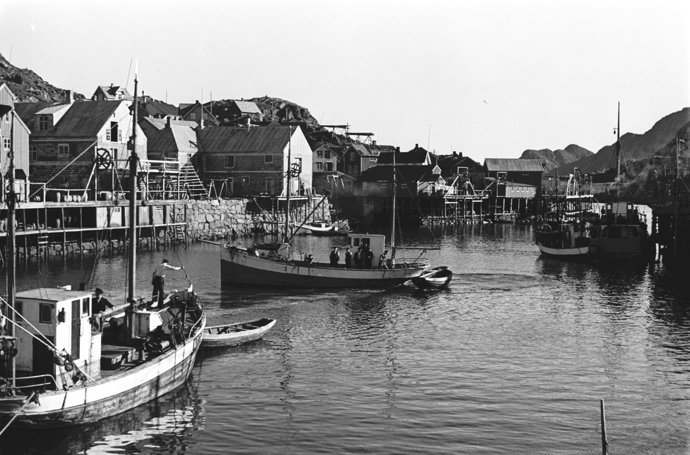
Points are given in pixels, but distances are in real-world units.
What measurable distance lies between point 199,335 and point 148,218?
46.9m

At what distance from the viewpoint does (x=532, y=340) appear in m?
35.0

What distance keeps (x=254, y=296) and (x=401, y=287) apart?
1034 cm

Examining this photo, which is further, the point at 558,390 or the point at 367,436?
the point at 558,390

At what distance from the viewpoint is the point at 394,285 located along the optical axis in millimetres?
49438

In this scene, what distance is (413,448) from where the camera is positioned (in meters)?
21.7

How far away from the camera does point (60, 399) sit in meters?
20.8

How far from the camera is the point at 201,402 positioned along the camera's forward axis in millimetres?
25094

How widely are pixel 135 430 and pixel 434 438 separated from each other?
9.07 metres

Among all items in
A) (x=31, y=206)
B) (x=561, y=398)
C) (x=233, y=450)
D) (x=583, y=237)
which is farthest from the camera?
(x=583, y=237)

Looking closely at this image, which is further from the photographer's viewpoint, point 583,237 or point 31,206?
point 583,237

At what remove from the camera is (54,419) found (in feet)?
68.6

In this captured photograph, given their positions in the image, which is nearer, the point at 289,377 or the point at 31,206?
the point at 289,377

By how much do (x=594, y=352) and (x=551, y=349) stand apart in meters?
1.82

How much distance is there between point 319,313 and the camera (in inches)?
1603

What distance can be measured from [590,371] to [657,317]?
522 inches

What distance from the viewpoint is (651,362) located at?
31.3 m

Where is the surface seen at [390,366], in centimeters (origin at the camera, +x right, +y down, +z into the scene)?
(186, 564, 3008)

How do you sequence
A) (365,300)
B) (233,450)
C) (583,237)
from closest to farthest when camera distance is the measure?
(233,450), (365,300), (583,237)

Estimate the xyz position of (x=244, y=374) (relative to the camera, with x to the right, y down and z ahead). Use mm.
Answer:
(-3864, 5636, 28312)

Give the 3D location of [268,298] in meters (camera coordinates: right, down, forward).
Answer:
(-4.62, 4.26, 44.53)

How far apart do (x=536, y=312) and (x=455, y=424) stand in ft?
66.2

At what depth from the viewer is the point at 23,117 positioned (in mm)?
79375
